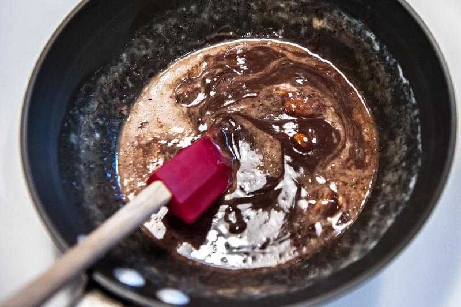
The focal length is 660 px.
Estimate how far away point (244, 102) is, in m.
0.468
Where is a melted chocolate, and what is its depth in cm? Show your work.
Position in the image: (265, 147)
Endpoints: (131, 112), (371, 183)
Span in pixels = sqrt((371 - 131)^2 + (183 - 112)^2) = 250 px
Real span ≈ 17.0 cm
Distance from the camera = focal length * real span / span in pixels = 660 * 17.0 / 250 = 44.9 cm
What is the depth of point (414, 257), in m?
0.407
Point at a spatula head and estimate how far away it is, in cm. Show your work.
Position in the image: (195, 178)
Endpoints: (172, 213), (216, 145)
Span in pixels = sqrt((216 - 172)^2 + (213 - 145)^2) = 81 px
Real span ≈ 4.9 cm
Distance from the camera = focal length * real span / span in pixels = 660 * 4.9 / 81 = 39.9 cm
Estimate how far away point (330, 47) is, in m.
0.479
